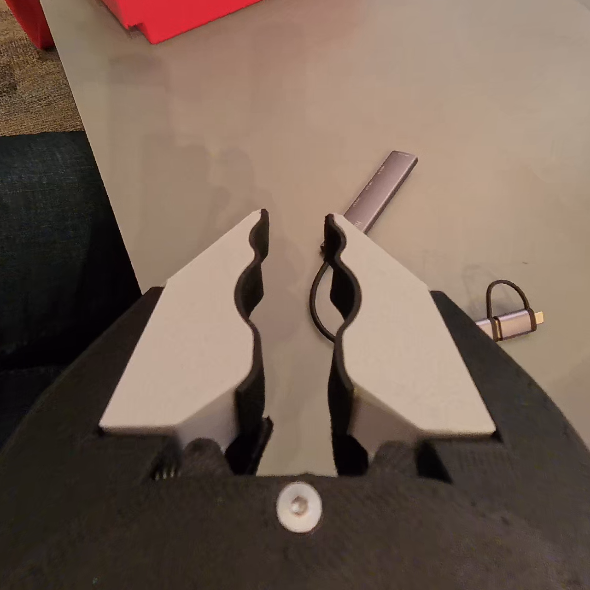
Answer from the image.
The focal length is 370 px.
How far are pixel x=107, y=268 and pixel x=209, y=114 from each other? In centimetres, please.
Answer: 15.9 cm or so.
What is the distance between pixel x=170, y=123 and pixel x=32, y=442, measured point to point? In centimetres, please.
Answer: That's roughly 28.6 cm.
Measure pixel x=123, y=114 to pixel x=189, y=238, straight line. In centimetres, please.
Answer: About 13.1 cm, straight-line.
Give me the range from the camera to pixel x=189, y=238. In centimetres, please.
Answer: 25.9 cm from the camera.
From the camera's point of view, which is nearer: pixel x=32, y=442 or pixel x=107, y=268?
Answer: I'd say pixel x=32, y=442.
